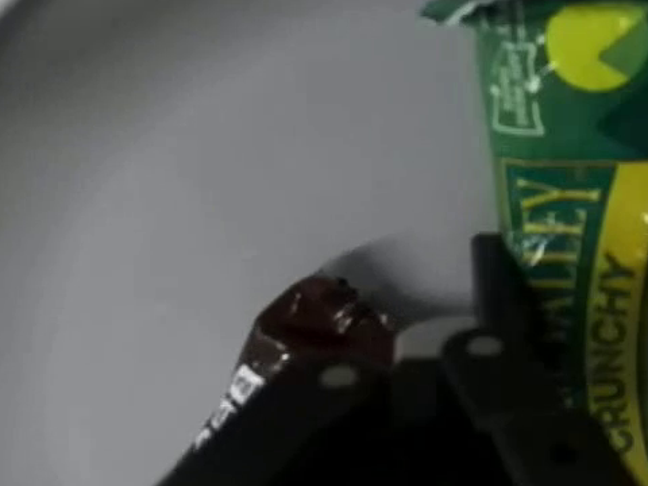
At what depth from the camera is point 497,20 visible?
0.139m

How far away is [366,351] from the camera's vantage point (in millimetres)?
194

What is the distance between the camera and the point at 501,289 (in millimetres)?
144

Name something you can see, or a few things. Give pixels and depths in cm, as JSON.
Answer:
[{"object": "green granola bar", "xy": [617, 88], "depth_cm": 13.6}]

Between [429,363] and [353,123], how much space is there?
0.069 meters

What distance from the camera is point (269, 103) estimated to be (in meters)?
0.188

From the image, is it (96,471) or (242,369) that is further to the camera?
(96,471)

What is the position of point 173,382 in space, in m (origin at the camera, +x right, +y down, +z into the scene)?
(-0.032, 0.030, 0.221)

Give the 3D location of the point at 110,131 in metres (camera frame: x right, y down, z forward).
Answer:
(-0.040, -0.021, 0.193)

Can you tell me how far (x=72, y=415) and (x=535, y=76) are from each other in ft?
0.449

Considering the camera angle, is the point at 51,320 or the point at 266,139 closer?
the point at 266,139

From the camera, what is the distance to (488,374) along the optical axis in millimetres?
121

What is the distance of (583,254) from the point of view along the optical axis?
0.147m

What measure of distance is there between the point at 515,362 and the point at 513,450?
0.087 feet

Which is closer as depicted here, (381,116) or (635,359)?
(635,359)

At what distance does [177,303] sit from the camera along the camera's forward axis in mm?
211

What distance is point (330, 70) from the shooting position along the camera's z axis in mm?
184

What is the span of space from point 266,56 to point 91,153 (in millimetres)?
39
